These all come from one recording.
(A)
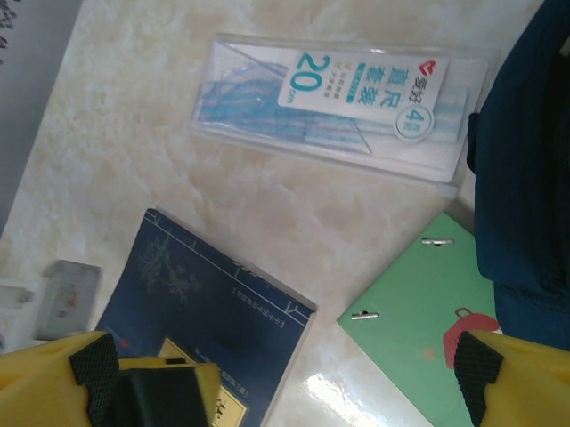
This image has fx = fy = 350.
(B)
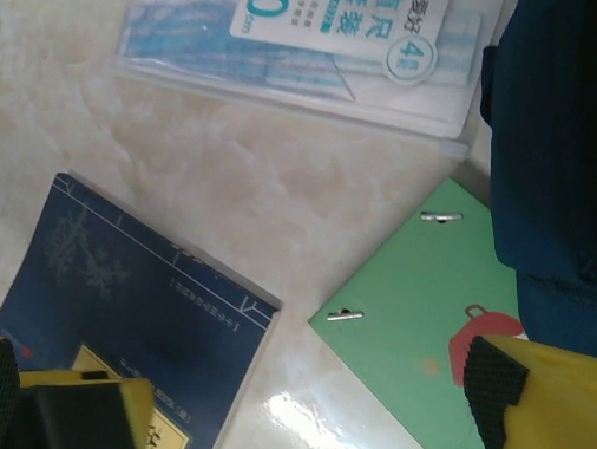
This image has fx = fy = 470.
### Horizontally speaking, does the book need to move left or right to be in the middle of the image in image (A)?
right

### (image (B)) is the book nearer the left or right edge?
left

